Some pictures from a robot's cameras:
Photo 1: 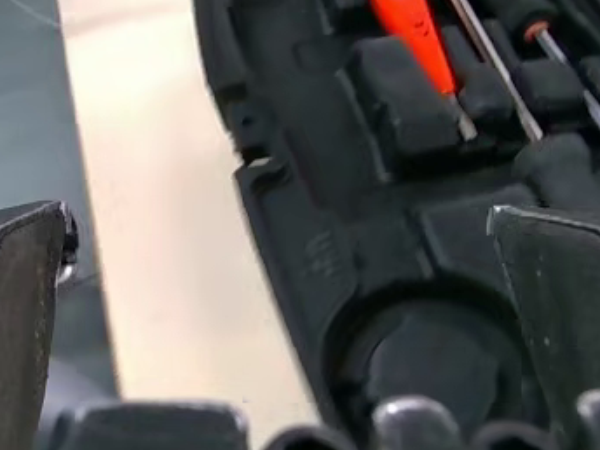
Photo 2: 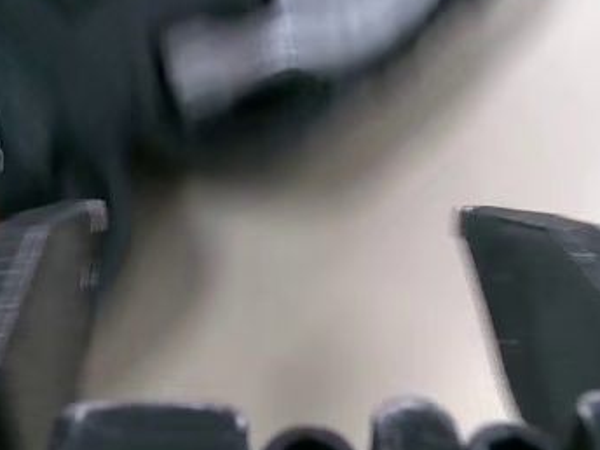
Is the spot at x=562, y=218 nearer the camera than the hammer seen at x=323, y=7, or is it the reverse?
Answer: Looks like the spot at x=562, y=218.
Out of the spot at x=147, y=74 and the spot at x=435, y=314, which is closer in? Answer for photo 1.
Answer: The spot at x=435, y=314 is the nearer one.
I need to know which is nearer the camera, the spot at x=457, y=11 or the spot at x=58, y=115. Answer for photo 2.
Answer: The spot at x=58, y=115, I think.
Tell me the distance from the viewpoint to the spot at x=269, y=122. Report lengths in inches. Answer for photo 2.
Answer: The depth is 7 in.
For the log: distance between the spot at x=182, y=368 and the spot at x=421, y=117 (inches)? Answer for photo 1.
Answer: It comes to 4 in.
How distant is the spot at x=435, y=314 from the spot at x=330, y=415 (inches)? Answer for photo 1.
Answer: Around 2 in.
